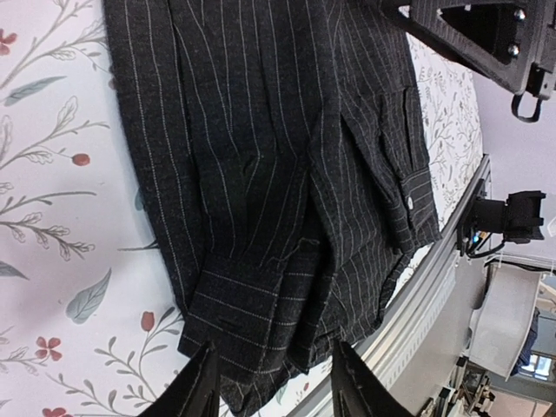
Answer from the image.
The left/right displacement of the black cloth at <271, 113> relative to the tool tip is 0.3 cm to the left.
The camera is separated from the black cloth at <271, 113> by 15.3 cm.
Aiming the end effector at the black cloth at <271, 113> requires, in the camera image, a move up.
